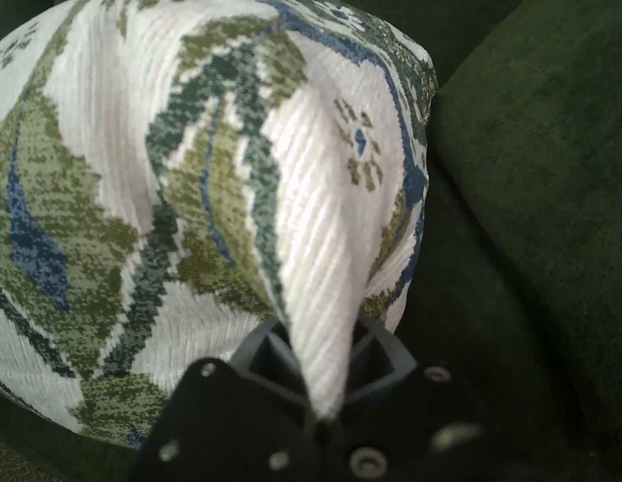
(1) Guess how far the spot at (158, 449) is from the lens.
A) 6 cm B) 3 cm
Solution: A
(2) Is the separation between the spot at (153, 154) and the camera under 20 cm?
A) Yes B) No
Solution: A
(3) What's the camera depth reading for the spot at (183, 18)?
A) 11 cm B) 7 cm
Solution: B
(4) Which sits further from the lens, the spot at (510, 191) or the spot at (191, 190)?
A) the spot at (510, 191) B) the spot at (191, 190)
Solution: A
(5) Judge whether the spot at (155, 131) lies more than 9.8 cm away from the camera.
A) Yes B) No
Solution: B
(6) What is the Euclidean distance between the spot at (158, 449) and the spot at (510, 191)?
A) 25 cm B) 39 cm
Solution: A
